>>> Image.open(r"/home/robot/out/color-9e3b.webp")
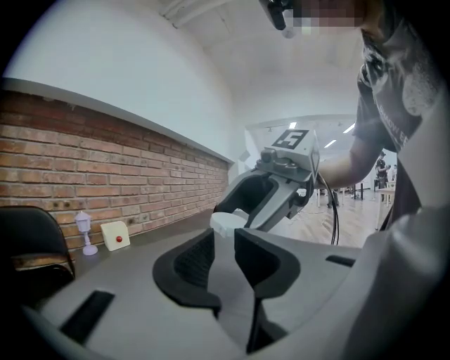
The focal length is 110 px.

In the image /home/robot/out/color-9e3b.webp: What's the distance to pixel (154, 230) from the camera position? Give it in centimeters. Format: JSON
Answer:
{"value_cm": 58.0}
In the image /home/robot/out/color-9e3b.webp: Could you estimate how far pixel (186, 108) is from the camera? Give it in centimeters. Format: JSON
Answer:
{"value_cm": 80.9}
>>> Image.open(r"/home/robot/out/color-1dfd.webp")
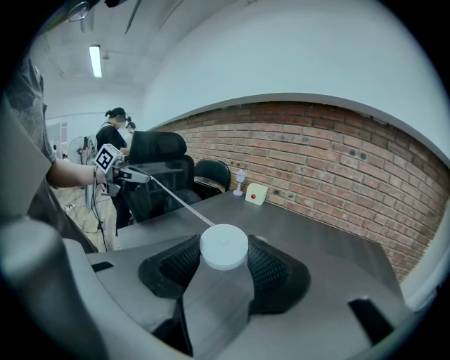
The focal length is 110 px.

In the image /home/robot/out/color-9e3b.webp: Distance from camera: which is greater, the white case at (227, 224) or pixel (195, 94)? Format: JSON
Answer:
{"value": "pixel (195, 94)"}
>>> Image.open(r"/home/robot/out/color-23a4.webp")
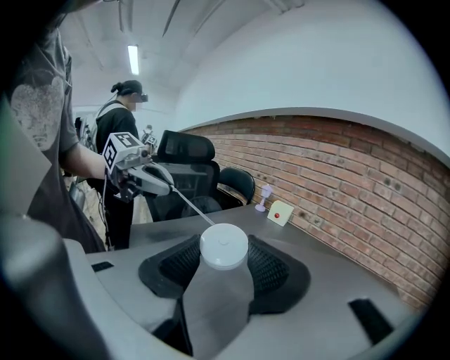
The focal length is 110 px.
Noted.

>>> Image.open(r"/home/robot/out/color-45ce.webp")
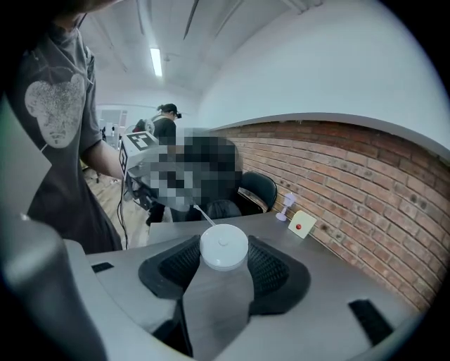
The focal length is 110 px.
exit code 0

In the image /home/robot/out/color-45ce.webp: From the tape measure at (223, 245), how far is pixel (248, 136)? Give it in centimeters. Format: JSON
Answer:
{"value_cm": 124.4}
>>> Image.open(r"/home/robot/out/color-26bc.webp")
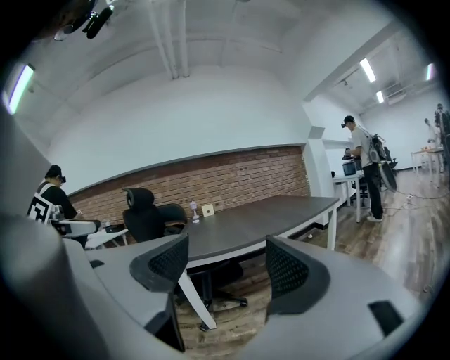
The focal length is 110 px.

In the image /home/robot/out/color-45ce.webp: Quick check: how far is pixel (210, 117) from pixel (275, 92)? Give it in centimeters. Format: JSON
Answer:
{"value_cm": 164.6}
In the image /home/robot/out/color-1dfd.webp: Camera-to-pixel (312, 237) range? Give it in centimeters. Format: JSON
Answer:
{"value_cm": 38.4}
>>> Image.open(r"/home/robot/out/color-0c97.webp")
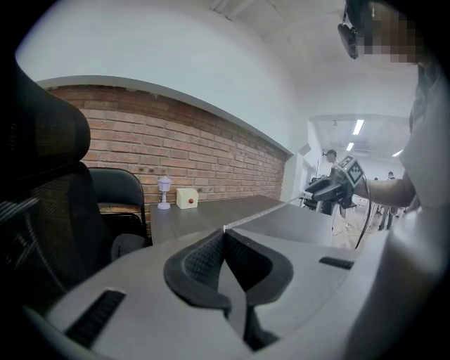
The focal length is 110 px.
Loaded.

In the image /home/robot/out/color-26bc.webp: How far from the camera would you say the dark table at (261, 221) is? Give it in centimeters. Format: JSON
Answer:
{"value_cm": 64.7}
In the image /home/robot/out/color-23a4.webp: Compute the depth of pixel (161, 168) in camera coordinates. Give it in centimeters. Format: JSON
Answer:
{"value_cm": 25.4}
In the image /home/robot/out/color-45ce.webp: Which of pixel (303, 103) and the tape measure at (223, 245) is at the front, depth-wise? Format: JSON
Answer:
{"value": "tape measure at (223, 245)"}
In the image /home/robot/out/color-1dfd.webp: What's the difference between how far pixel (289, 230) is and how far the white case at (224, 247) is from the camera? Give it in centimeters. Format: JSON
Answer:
{"value_cm": 34.9}
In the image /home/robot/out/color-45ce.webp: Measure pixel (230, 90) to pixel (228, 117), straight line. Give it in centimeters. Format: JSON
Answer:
{"value_cm": 51.1}
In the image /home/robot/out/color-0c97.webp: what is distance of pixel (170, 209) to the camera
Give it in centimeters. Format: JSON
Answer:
{"value_cm": 57.1}
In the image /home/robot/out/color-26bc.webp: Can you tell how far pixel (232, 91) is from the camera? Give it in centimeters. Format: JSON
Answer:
{"value_cm": 133.8}
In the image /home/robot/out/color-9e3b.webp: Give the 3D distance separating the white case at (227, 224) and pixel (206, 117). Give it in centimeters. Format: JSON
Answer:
{"value_cm": 124.2}
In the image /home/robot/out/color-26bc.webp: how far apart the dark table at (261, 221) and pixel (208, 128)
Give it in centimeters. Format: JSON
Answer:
{"value_cm": 114.1}
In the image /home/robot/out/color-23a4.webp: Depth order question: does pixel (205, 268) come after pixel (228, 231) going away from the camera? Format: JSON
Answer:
{"value": true}
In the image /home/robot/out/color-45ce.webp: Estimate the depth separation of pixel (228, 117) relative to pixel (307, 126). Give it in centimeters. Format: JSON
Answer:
{"value_cm": 73.1}
